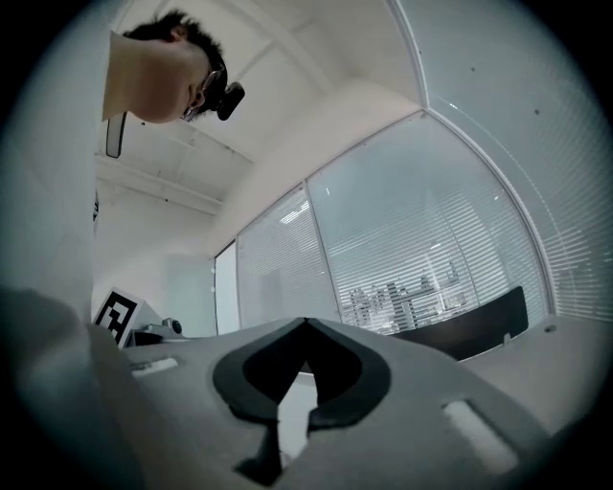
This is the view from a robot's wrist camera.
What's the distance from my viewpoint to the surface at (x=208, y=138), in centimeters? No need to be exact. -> approximately 156 centimeters
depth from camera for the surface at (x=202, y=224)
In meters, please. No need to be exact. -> approximately 2.41 meters
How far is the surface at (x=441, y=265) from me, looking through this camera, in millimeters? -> approximately 566 millimeters
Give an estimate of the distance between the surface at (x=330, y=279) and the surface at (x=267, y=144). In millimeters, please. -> approximately 2161 millimeters
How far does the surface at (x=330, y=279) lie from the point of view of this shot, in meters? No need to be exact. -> approximately 0.92 meters
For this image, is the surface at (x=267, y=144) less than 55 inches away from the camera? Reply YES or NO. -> NO
